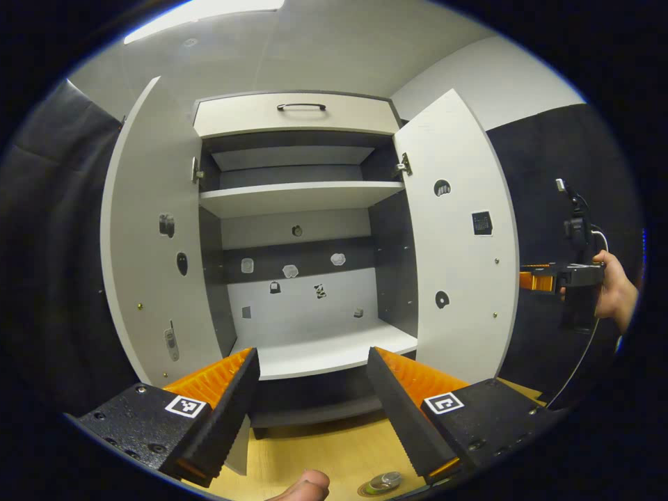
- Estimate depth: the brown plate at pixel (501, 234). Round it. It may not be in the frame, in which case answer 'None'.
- None
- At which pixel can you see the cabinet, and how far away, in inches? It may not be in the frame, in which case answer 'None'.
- (298, 115), 17 inches
